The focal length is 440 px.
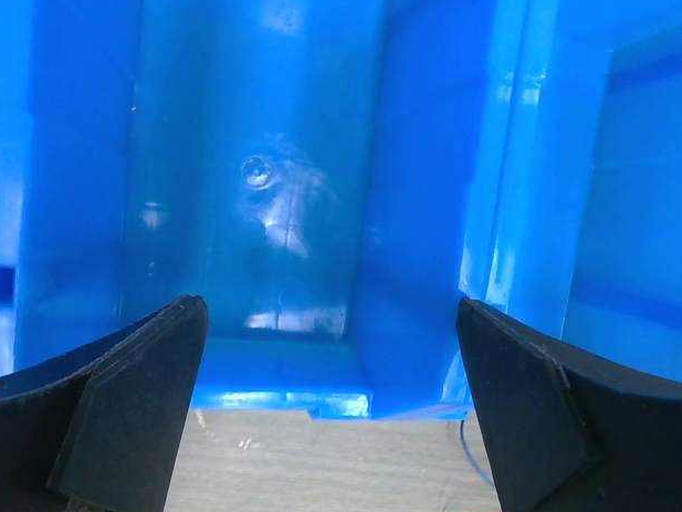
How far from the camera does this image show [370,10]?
0.223 m

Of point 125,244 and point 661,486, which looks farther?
point 125,244

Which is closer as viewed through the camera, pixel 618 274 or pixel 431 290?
pixel 431 290

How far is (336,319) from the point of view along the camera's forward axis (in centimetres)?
24.0

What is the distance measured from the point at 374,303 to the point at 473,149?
0.307ft

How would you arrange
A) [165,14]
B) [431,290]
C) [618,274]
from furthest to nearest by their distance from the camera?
[618,274], [165,14], [431,290]

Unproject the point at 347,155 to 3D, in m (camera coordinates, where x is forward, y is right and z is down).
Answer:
(0.232, 0.004, -0.054)

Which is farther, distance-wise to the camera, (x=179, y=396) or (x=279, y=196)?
(x=279, y=196)

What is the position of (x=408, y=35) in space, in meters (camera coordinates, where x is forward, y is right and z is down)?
(0.198, 0.031, -0.101)

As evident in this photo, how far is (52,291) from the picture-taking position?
5.81 inches

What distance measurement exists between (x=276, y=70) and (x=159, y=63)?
5.7 centimetres

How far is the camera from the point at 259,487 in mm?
256

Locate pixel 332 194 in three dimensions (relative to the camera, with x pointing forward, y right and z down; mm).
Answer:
(233, -5, -33)

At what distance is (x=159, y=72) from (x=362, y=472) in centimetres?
25.6

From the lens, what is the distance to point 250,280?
0.229 meters

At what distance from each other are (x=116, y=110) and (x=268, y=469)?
0.210 m

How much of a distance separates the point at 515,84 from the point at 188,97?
154mm

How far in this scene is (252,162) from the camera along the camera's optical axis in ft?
0.732

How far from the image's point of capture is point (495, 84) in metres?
0.139

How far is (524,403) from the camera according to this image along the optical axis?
0.322 ft

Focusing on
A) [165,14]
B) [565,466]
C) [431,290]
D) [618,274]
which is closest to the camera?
[565,466]

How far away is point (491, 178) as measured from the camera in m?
0.142

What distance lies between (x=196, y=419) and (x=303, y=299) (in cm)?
9.2
